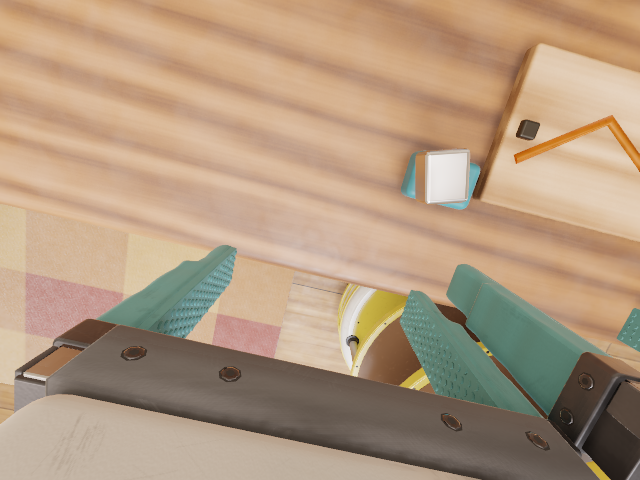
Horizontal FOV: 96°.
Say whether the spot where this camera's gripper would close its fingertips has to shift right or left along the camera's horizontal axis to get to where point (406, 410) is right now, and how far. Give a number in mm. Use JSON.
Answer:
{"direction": "right", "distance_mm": 19}

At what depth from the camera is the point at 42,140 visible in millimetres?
318

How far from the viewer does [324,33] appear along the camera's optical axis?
0.296 m

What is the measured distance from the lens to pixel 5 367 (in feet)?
4.137

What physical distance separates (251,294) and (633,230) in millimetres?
1098

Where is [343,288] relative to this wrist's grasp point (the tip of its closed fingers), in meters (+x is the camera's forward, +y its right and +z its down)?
(1.020, 0.097, 0.172)

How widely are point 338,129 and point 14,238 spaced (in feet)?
4.771

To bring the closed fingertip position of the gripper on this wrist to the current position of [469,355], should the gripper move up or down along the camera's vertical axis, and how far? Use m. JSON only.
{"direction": "down", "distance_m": 0.018}

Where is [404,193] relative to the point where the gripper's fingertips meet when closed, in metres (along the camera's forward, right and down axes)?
(0.134, 0.092, -0.080)

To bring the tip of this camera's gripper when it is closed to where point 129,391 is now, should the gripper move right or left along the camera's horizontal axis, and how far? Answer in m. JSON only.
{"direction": "left", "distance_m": 0.035}

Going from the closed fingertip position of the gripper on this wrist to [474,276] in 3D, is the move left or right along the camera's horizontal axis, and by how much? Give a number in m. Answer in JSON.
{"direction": "right", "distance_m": 0.087}

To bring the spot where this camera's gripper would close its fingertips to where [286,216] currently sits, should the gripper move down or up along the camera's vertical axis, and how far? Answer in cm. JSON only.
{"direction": "up", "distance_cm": 5.7}

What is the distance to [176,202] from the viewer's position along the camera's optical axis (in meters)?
0.336

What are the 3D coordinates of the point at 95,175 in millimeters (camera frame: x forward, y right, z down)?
(327, -253, -73)

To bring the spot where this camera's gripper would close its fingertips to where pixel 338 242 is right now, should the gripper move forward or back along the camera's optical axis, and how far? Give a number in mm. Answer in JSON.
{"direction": "forward", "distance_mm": 166}

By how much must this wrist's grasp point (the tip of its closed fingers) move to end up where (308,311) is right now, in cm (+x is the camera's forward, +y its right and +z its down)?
(104.3, -4.9, 27.3)

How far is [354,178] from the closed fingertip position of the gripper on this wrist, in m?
0.182

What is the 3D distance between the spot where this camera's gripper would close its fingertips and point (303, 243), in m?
0.169

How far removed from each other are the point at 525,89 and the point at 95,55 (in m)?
0.440

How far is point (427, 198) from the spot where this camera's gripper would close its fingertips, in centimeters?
15.0
